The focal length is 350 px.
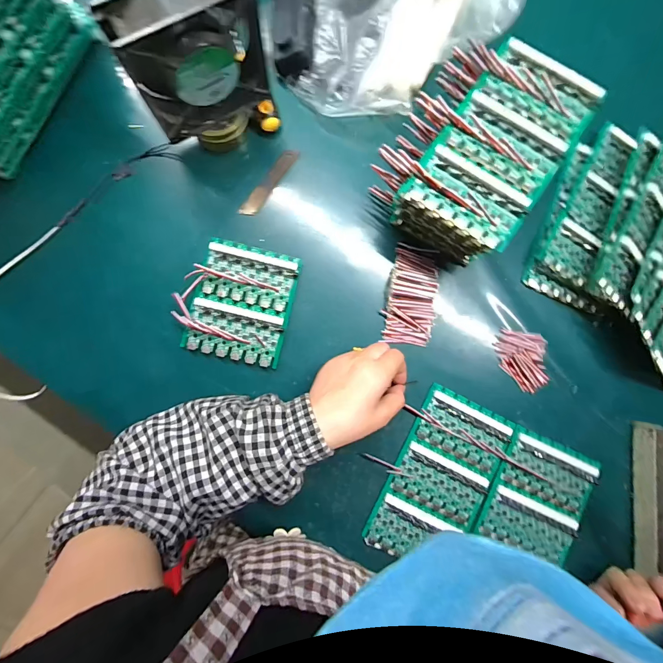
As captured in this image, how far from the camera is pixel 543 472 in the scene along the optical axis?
0.395 metres

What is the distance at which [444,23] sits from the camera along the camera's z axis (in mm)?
417

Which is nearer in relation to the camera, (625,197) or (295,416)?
(295,416)

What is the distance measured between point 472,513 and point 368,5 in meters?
0.572

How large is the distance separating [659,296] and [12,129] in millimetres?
685

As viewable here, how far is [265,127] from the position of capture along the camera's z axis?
1.305ft

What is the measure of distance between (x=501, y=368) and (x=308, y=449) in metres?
0.244

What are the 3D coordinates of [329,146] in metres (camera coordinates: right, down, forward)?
(-0.003, -0.220, 0.421)

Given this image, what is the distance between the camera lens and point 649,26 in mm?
490

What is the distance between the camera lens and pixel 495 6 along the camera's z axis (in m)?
0.405

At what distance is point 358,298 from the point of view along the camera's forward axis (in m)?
0.408

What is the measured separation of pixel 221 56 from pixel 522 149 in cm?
28.4

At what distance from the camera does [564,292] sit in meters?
0.411

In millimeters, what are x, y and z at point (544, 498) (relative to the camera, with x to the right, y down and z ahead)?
(237, 185, 392)

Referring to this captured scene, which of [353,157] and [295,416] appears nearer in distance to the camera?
[295,416]

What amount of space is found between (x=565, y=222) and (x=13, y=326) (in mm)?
613

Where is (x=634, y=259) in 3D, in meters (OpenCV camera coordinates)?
(0.316, -0.075, 0.367)

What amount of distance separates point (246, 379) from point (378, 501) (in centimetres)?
19.8

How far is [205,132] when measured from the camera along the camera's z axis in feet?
1.231

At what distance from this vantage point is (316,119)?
420 mm

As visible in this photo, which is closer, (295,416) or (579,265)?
(295,416)
